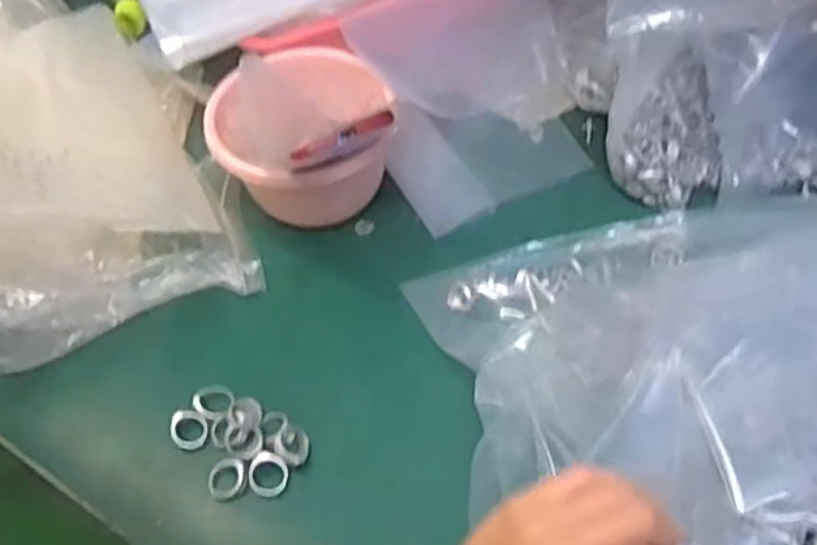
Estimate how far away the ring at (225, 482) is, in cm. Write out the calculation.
Edge pixels: (227, 456), (227, 502)
True size ≈ 3.2 cm
Size in pixels = 502 - 456 = 46 px
Focal length ≈ 790 px
Depth = focal length × true size / size in pixels = 790 × 3.2 / 46 = 55.0 cm
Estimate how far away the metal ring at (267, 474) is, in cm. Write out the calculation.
Edge pixels: (267, 450), (267, 498)
True size ≈ 3.3 cm
Size in pixels = 498 - 450 = 48 px
Depth = focal length × true size / size in pixels = 790 × 3.3 / 48 = 54.3 cm
